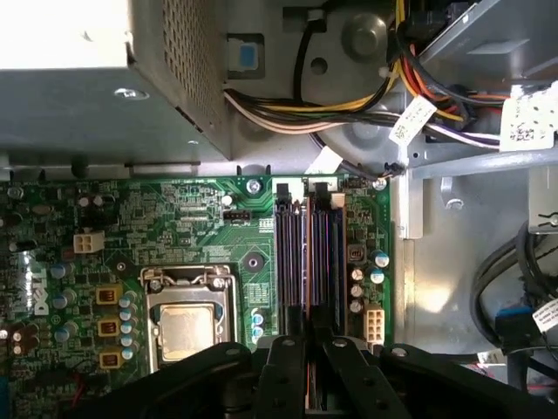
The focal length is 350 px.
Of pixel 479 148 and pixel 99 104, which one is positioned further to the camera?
pixel 479 148

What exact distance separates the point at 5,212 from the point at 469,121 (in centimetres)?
25.8

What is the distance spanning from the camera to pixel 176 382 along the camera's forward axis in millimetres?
87

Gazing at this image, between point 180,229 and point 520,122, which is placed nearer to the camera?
point 520,122

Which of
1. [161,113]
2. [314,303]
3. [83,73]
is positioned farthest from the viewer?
[314,303]

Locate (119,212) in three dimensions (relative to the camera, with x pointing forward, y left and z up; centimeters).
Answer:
(19.4, 9.0, 0.0)

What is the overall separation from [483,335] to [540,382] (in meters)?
0.04

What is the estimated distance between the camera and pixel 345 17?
7.98 inches

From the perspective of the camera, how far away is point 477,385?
3.34 inches

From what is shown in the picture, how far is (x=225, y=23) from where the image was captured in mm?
199

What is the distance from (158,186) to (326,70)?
119 mm

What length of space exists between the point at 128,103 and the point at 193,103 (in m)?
0.03

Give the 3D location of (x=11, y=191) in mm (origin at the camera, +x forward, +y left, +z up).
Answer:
(189, 149, 12)

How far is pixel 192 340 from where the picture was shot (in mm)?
194

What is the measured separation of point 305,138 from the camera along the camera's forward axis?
0.670ft

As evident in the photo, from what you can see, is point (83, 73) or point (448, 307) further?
point (448, 307)

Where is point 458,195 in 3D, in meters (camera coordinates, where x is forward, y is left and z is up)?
(0.219, -0.114, 0.012)

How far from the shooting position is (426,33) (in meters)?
0.14

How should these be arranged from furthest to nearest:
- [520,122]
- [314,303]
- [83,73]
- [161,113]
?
[314,303], [520,122], [161,113], [83,73]

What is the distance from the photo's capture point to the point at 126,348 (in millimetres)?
192

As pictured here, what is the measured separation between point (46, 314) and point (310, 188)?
0.17m

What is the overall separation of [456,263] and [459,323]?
0.131 feet

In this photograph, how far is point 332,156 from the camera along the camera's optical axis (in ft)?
0.65
